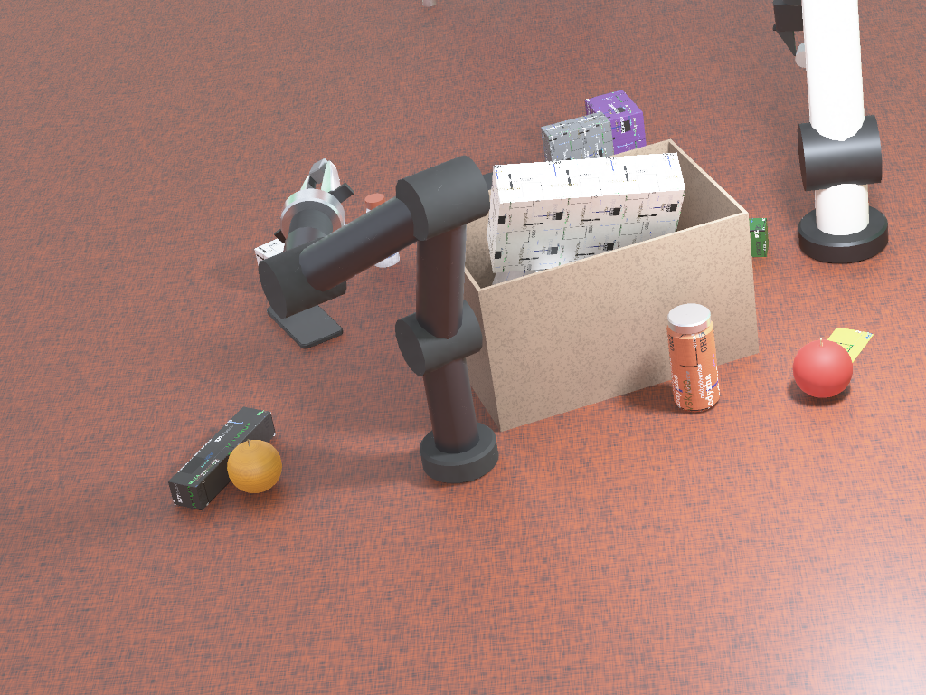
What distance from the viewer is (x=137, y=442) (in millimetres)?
2753

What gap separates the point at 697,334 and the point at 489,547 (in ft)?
1.299

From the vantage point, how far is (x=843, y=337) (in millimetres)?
2719

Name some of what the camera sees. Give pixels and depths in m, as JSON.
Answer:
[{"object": "phone", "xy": [308, 327], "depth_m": 2.939}, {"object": "jar", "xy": [693, 357], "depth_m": 2.568}]

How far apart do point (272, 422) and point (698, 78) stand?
3.915 ft

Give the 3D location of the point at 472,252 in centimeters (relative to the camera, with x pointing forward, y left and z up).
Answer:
(280.1, -1.3, 13.6)

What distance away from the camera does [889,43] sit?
350.6 centimetres

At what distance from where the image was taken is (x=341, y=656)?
230.1 cm

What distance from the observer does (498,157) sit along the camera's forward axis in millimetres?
3345

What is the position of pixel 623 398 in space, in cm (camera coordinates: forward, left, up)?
(267.2, -21.8, -6.9)

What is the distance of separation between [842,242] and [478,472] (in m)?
0.696

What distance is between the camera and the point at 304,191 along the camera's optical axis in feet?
8.310

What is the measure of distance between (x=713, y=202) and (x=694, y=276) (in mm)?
138

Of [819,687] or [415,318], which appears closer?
[819,687]

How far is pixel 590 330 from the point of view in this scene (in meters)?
2.615

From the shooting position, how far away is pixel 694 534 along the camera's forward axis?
2.400m

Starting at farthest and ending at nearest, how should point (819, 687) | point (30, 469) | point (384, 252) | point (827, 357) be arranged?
1. point (30, 469)
2. point (827, 357)
3. point (384, 252)
4. point (819, 687)

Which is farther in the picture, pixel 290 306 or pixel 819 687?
pixel 290 306
